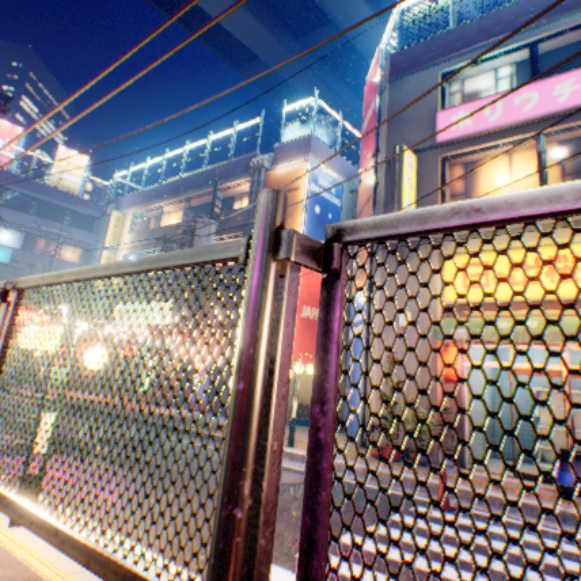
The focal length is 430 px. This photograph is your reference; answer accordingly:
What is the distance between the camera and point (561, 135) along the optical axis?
10454 millimetres

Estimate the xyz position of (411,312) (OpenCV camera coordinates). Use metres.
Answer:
(3.43, 0.56, 11.96)

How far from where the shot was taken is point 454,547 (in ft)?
19.8

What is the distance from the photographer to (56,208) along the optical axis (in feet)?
131

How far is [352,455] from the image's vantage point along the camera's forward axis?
11289 millimetres

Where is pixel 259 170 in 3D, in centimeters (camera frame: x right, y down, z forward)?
(-145, -614, 2145)

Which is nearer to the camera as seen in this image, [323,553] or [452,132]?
[323,553]

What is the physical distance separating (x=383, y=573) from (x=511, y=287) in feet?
17.2

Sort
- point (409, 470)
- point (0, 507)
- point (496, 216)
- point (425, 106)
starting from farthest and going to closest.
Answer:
point (425, 106)
point (409, 470)
point (0, 507)
point (496, 216)

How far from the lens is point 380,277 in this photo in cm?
1284

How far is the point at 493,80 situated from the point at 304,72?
2311cm

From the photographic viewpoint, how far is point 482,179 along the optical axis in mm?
11862

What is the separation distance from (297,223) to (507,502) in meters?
18.5

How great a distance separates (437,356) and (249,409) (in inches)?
433

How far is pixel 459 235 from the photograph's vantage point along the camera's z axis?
11410 mm

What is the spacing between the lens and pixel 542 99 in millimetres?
10354

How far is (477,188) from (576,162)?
8.41ft

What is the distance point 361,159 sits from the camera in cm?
1652

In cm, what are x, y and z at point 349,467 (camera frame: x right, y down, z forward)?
(16, 44, 116)

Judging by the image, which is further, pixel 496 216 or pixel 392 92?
pixel 392 92

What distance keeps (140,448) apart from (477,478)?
794cm

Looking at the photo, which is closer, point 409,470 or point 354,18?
point 409,470

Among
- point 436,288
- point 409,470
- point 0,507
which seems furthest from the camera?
point 436,288
